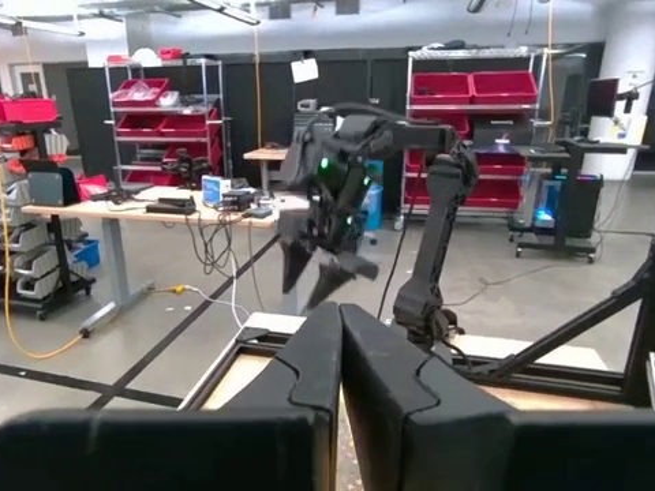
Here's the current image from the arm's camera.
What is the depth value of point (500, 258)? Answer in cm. 387 centimeters
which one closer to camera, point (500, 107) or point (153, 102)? Point (500, 107)
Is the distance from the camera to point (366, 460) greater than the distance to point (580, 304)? No
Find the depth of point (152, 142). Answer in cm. 500 centimeters
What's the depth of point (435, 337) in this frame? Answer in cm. 85 centimeters
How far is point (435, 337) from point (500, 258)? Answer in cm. 327 centimeters
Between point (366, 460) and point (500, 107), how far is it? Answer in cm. 454 centimeters
